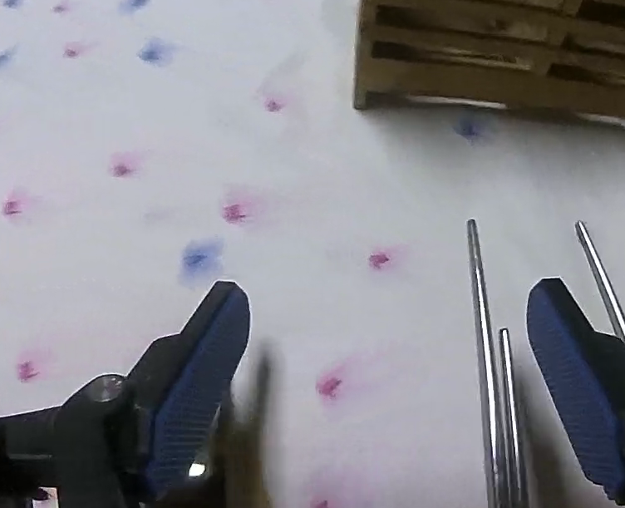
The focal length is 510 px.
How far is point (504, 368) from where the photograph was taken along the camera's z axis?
150 millimetres

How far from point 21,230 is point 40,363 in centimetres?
4.9

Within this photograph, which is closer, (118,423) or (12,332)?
(118,423)

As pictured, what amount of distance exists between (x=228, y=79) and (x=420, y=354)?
128 mm

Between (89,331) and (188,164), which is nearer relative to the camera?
(89,331)

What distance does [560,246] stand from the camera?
16.8cm

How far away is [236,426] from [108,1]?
0.200 meters

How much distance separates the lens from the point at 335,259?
16.5 cm

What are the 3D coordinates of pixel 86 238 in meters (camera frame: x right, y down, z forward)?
(-0.078, -0.003, 0.165)

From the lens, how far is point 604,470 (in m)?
0.070

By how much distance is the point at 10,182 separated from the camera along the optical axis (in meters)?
0.173

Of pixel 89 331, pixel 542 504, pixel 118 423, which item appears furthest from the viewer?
pixel 89 331

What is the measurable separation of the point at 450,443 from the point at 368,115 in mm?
121

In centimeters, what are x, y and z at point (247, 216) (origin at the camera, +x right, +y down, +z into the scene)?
(-2.2, -1.2, 17.1)

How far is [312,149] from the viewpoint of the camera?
0.182 metres

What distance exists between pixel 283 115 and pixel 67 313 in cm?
10.6

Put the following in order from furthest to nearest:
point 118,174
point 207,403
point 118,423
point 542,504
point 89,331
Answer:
point 118,174 → point 89,331 → point 542,504 → point 207,403 → point 118,423

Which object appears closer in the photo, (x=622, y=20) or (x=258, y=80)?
(x=622, y=20)

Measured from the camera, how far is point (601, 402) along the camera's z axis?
0.075 metres

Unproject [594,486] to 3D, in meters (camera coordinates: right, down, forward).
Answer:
(0.083, 0.078, 0.132)

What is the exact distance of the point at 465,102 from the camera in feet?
0.634

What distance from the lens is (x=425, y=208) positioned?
17.3 centimetres

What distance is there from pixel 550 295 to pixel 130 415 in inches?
3.51
